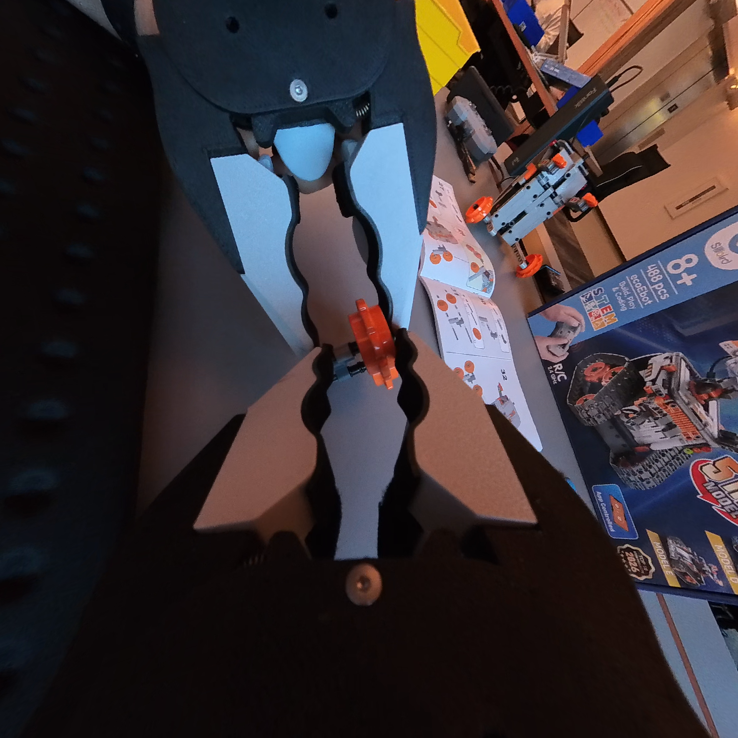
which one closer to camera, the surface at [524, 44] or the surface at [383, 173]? The surface at [383, 173].
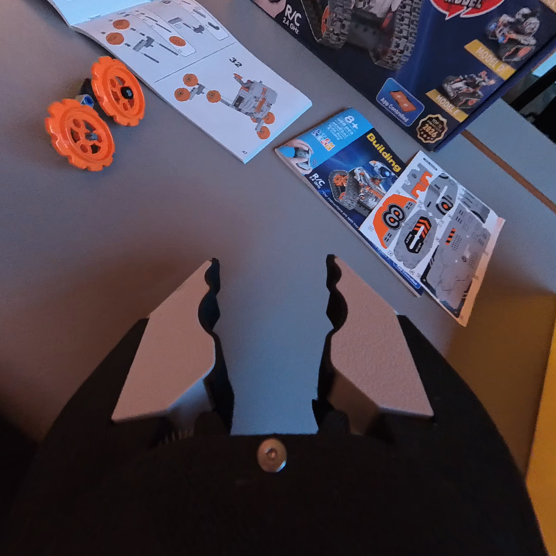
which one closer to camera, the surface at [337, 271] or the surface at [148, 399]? The surface at [148, 399].
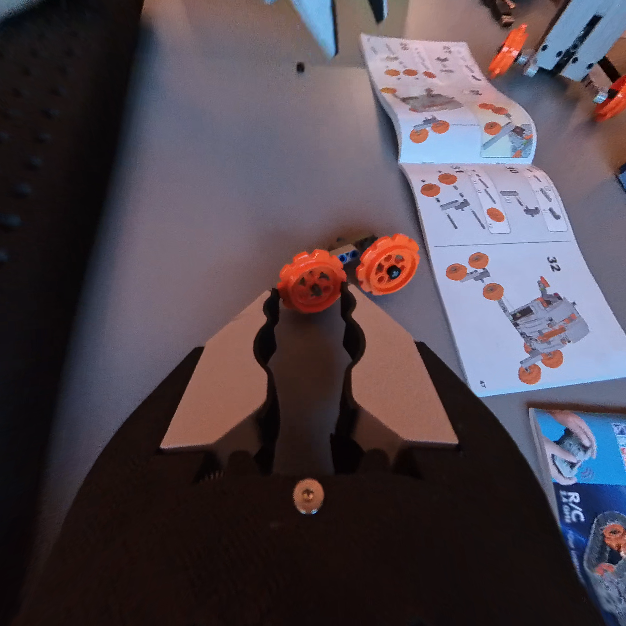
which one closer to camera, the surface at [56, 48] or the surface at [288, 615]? The surface at [288, 615].
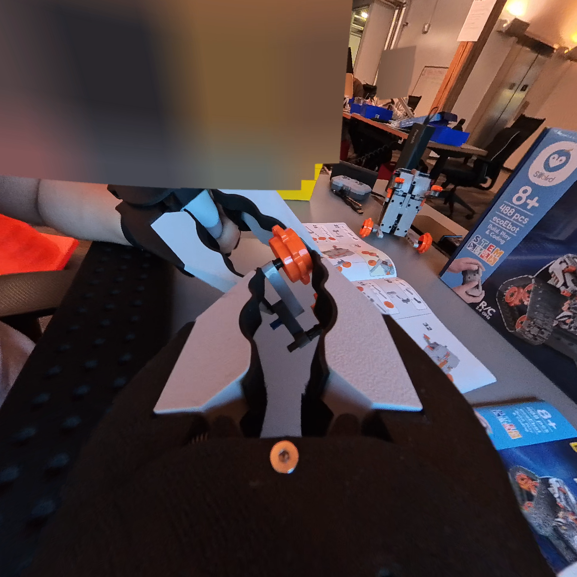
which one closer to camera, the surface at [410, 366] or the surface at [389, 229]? The surface at [410, 366].
